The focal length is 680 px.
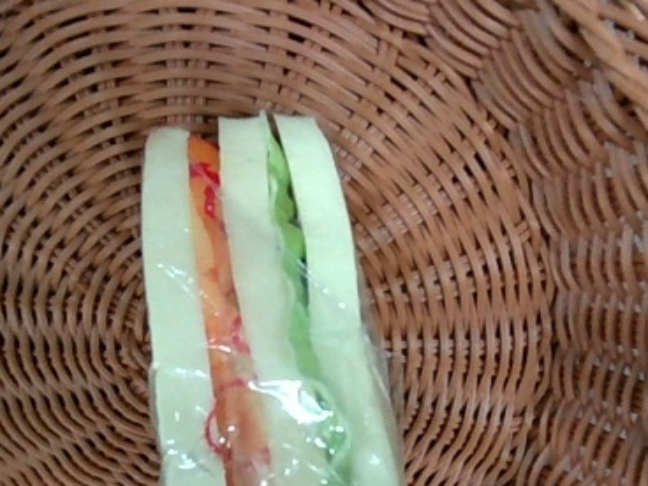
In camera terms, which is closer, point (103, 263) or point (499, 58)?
point (499, 58)

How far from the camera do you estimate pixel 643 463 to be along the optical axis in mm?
180

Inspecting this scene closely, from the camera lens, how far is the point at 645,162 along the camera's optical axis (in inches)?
6.43

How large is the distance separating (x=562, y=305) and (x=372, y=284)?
60 millimetres

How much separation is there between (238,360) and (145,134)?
0.096m

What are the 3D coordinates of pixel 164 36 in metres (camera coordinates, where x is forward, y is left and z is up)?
(0.202, 0.045, 0.058)

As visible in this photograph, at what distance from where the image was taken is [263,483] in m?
0.131

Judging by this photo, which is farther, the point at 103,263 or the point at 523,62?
the point at 103,263

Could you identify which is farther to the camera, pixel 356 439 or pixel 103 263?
pixel 103 263

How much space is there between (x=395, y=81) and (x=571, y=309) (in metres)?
0.086

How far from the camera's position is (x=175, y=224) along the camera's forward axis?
15.8 centimetres

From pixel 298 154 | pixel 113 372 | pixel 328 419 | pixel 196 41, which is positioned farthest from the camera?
pixel 113 372

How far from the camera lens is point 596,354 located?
0.197 metres

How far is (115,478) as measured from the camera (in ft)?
0.763

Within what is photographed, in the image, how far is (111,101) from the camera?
0.679 feet

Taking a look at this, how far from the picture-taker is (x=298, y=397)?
140 millimetres

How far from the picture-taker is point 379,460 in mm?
140

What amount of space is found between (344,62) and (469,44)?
0.121 ft

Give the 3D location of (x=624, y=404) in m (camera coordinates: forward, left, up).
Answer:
(0.187, -0.086, -0.046)

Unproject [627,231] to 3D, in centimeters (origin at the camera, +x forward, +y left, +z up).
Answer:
(17.7, -8.0, 0.3)

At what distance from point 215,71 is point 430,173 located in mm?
69

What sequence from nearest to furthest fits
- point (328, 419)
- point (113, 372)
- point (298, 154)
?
1. point (328, 419)
2. point (298, 154)
3. point (113, 372)

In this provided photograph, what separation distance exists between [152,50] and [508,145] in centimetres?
10.7
